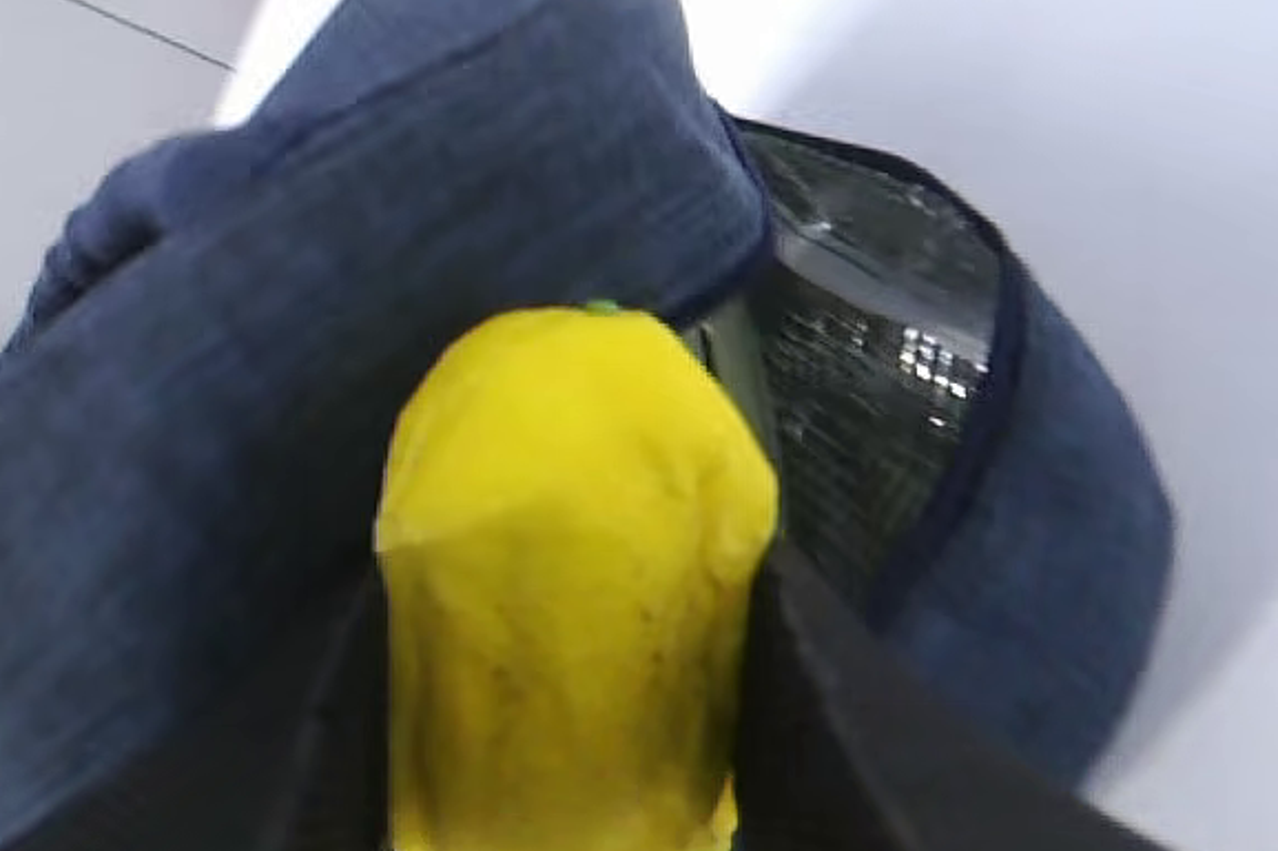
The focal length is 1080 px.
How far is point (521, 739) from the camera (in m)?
0.101
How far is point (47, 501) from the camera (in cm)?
10.9
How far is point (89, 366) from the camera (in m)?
0.109
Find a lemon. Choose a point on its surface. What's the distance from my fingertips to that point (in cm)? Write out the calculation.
Where the fingertips would meet: at (563, 610), depth ≈ 12.1 cm
Lemon: at (576, 517), depth ≈ 9.9 cm
Forward = object depth − fingertip depth = 9.9 − 12.1 = -2.2 cm
Right of the fingertips ≈ 0.1 cm
Down from the fingertips ≈ -1.3 cm
Total distance = √(forward² + right² + down²) = √((-2.2)² + 0.1² + (-1.3)²) = 2.6 cm
